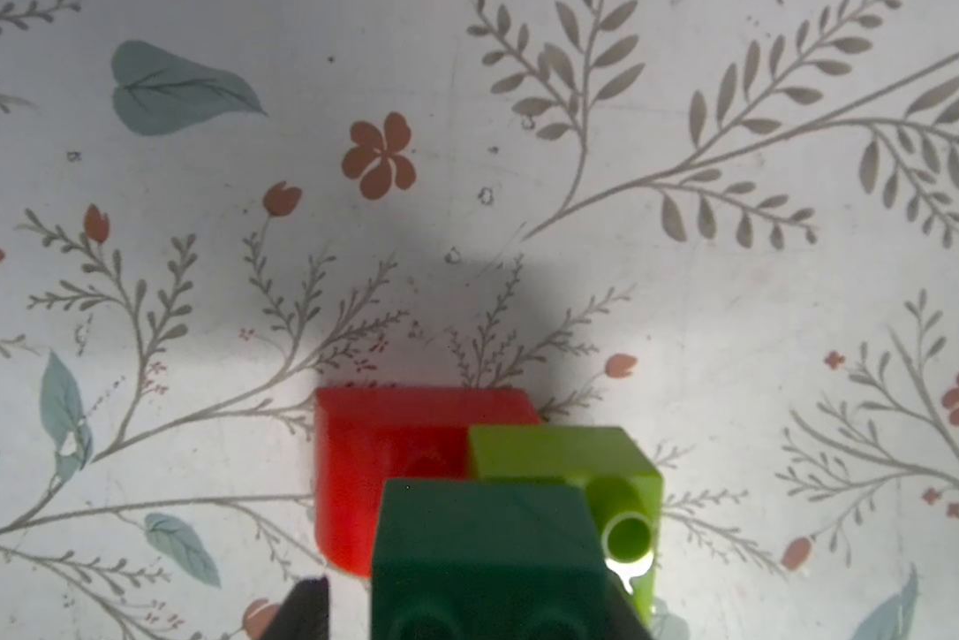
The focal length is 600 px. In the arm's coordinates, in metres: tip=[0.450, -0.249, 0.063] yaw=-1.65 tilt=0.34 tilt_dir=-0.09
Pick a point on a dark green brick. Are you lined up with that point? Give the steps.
Dark green brick: at (483, 626)
Where the gripper would land: (448, 608)
Error right in the image ≈ 0.004 m
Error up in the image ≈ 0.009 m (measured parallel to the ground, though from here the point appears below the landing spot)
Image right, in the arm's axes = (cos(yaw), sin(yaw)) = (cos(-1.65), sin(-1.65)) = (-0.079, -0.997)
Image up, in the arm's axes = (-sin(yaw), cos(yaw)) = (0.997, -0.079)
Move = error right × image right + error up × image up = 0.004 × (-0.079, -0.997) + 0.009 × (0.997, -0.079) = (0.009, -0.005) m
Goal = tip + move = (0.450, -0.249) + (0.009, -0.005) = (0.459, -0.254) m
Distance to move = √(0.009² + (-0.005)²) = 0.010 m
Lined up (within 0.02 m)? 0.010 < 0.02, so yes
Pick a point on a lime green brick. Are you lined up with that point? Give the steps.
Lime green brick: at (557, 454)
Where the gripper would land: (448, 608)
Error right in the image ≈ 0.020 m
Error up in the image ≈ 0.020 m
Image right, in the arm's axes = (cos(yaw), sin(yaw)) = (cos(-1.65), sin(-1.65)) = (-0.079, -0.997)
Image up, in the arm's axes = (-sin(yaw), cos(yaw)) = (0.997, -0.079)
Move = error right × image right + error up × image up = 0.020 × (-0.079, -0.997) + 0.020 × (0.997, -0.079) = (0.018, -0.022) m
Goal = tip + move = (0.450, -0.249) + (0.018, -0.022) = (0.468, -0.271) m
Distance to move = √(0.018² + (-0.022)²) = 0.028 m
Lined up (within 0.02 m)? 0.028 ≥ 0.02, so no
